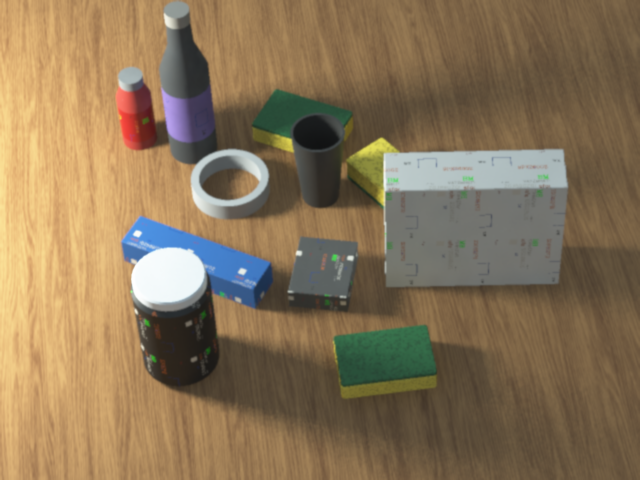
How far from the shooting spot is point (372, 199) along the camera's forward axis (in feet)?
7.17

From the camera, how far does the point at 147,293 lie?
6.260ft

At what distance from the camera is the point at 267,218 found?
2.17m

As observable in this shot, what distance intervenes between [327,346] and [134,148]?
40.3cm

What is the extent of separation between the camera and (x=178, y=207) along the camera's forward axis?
219.1 cm

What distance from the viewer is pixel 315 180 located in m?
2.14

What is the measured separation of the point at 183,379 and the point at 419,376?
0.865ft

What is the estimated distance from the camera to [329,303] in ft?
6.77

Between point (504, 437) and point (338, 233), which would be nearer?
point (504, 437)

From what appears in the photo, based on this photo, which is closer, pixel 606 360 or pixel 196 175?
pixel 606 360

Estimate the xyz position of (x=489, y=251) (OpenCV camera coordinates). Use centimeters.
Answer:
(19.5, 1.3, 204.5)

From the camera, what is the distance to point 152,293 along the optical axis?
1.91m

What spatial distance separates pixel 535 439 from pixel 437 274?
0.793 ft

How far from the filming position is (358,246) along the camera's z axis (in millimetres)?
2139

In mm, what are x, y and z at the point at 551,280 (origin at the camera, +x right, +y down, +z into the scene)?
(271, 47, 2084)

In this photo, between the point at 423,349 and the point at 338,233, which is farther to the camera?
the point at 338,233

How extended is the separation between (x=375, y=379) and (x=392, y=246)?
163 millimetres
